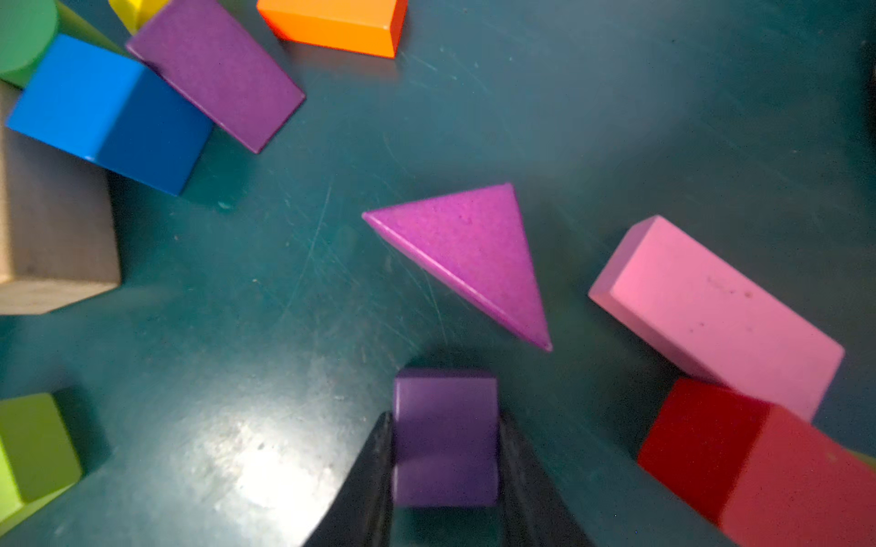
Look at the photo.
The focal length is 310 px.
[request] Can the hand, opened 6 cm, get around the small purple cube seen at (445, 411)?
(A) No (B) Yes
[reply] B
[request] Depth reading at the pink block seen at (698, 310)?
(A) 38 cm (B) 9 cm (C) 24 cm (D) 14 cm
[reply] B
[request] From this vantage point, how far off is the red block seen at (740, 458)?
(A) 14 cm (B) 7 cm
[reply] B
